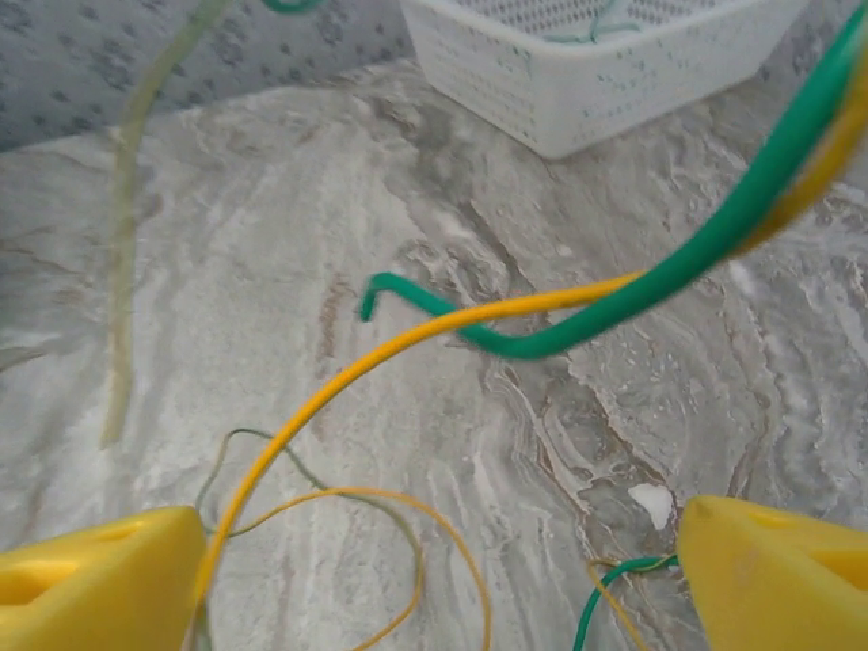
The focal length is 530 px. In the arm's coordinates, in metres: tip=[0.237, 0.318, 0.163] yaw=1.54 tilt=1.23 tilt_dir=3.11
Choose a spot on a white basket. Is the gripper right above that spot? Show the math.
White basket: at (562, 98)
Spot straight below the gripper: below the image
Offset right in the image ~ 0.091 m
Offset up in the image ~ 0.336 m
Image right, in the arm's axes = (cos(yaw), sin(yaw)) = (cos(1.54), sin(1.54)) = (0.031, 1.000)
Image up, in the arm's axes = (-sin(yaw), cos(yaw)) = (-1.000, 0.031)
Move = offset right * image right + offset up * image up = 0.091 * (0.031, 1.000) + 0.336 * (-1.000, 0.031) = (-0.333, 0.101) m
Goal = tip + move = (0.237, 0.318) + (-0.333, 0.101) = (-0.096, 0.419) m
Distance to move = sqrt((-0.333)**2 + 0.101**2) = 0.348 m
Lined up (within 0.02 m)? 0.348 >= 0.02, so no
